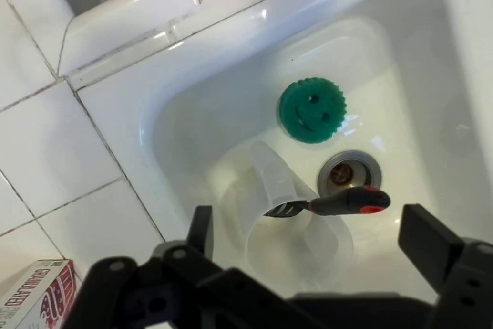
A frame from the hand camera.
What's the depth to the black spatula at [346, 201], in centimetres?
29.4 cm
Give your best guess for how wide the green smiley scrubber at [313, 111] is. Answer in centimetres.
10.3 cm
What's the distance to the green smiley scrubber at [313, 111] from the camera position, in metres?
0.521 m
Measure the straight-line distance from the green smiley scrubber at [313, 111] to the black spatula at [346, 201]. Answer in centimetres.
25.6 cm
